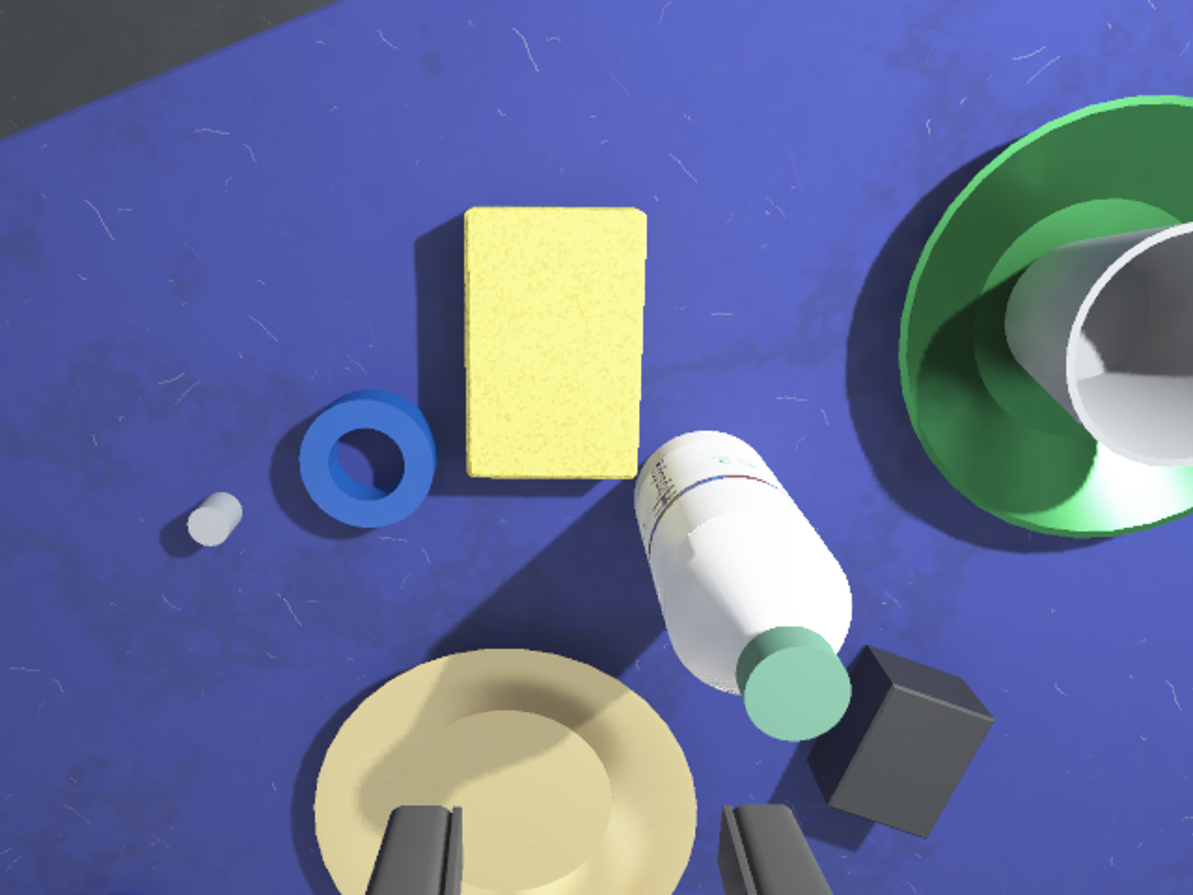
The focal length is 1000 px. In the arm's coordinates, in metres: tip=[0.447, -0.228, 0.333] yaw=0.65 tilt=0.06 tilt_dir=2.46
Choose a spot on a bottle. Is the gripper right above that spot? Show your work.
Bottle: pixel (744, 582)
Going straight down, the gripper lands at: (557, 400)
Gap right in the image ≈ 0.056 m
Gap up in the image ≈ -0.032 m
Image right, in the arm's axes = (cos(yaw), sin(yaw)) = (cos(0.65), sin(0.65)) = (0.796, 0.605)
Image up, in the arm's axes = (-sin(yaw), cos(yaw)) = (-0.605, 0.796)
Move = gap right * image right + gap up * image up = 0.056 * (0.796, 0.605) + (-0.032) * (-0.605, 0.796) = (0.064, 0.008) m
Goal = tip + move = (0.447, -0.228) + (0.064, 0.008) = (0.511, -0.220) m
Distance to move = sqrt(0.064^2 + 0.008^2) = 0.064 m
Lined up (within 0.02 m)? 0.064 >= 0.02, so no
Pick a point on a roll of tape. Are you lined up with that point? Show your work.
Roll of tape: pixel (356, 495)
Going straight down, the gripper lands at: (557, 400)
Gap right in the image ≈ -0.084 m
Gap up in the image ≈ -0.046 m
Image right, in the arm's axes = (cos(yaw), sin(yaw)) = (cos(0.65), sin(0.65)) = (0.796, 0.605)
Image up, in the arm's axes = (-sin(yaw), cos(yaw)) = (-0.605, 0.796)
Move = gap right * image right + gap up * image up = -0.084 * (0.796, 0.605) + (-0.046) * (-0.605, 0.796) = (-0.039, -0.087) m
Goal = tip + move = (0.447, -0.228) + (-0.039, -0.087) = (0.408, -0.315) m
Distance to move = sqrt((-0.039)^2 + (-0.087)^2) = 0.095 m
Lined up (within 0.02 m)? 0.095 >= 0.02, so no
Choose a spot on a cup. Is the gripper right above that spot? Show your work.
Cup: pixel (1169, 336)
Going straight down, the gripper lands at: (557, 400)
Gap right in the image ≈ 0.245 m
Gap up in the image ≈ 0.027 m
Image right, in the arm's axes = (cos(yaw), sin(yaw)) = (cos(0.65), sin(0.65)) = (0.796, 0.605)
Image up, in the arm's axes = (-sin(yaw), cos(yaw)) = (-0.605, 0.796)
Move = gap right * image right + gap up * image up = 0.245 * (0.796, 0.605) + 0.027 * (-0.605, 0.796) = (0.179, 0.170) m
Goal = tip + move = (0.447, -0.228) + (0.179, 0.170) = (0.626, -0.058) m
Distance to move = sqrt(0.179^2 + 0.170^2) = 0.247 m
Lined up (within 0.02 m)? 0.247 >= 0.02, so no
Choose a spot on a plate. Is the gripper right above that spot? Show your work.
Plate: pixel (519, 776)
Going straight down, the gripper lands at: (557, 400)
Gap right in the image ≈ -0.015 m
Gap up in the image ≈ -0.191 m
Image right, in the arm's axes = (cos(yaw), sin(yaw)) = (cos(0.65), sin(0.65)) = (0.796, 0.605)
Image up, in the arm's axes = (-sin(yaw), cos(yaw)) = (-0.605, 0.796)
Move = gap right * image right + gap up * image up = -0.015 * (0.796, 0.605) + (-0.191) * (-0.605, 0.796) = (0.104, -0.161) m
Goal = tip + move = (0.447, -0.228) + (0.104, -0.161) = (0.551, -0.389) m
Distance to move = sqrt(0.104^2 + (-0.161)^2) = 0.192 m
Lined up (within 0.02 m)? 0.192 >= 0.02, so no
